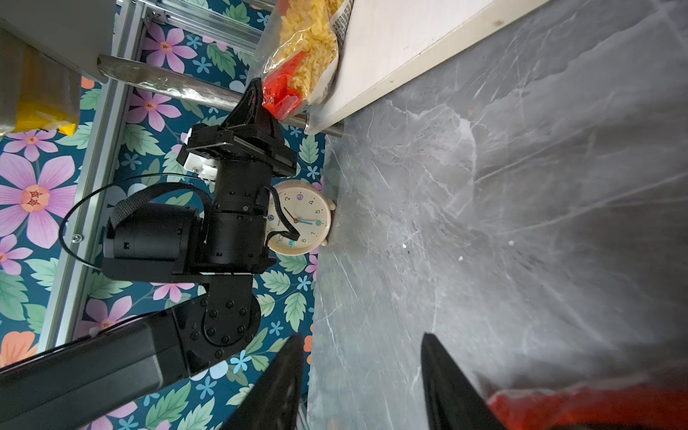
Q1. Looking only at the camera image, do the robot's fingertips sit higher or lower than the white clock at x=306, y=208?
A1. In the camera image, the robot's fingertips appear lower than the white clock at x=306, y=208.

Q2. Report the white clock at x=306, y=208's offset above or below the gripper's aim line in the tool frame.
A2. The gripper's vertical error to the white clock at x=306, y=208, expressed in its own frame, is 10.2 cm down.

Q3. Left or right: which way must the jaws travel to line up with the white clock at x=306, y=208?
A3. Relative to the gripper, the white clock at x=306, y=208 is on the left.

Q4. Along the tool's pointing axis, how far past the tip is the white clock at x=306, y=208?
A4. The gripper's remaining advance to be level with the white clock at x=306, y=208 is 31.4 cm.

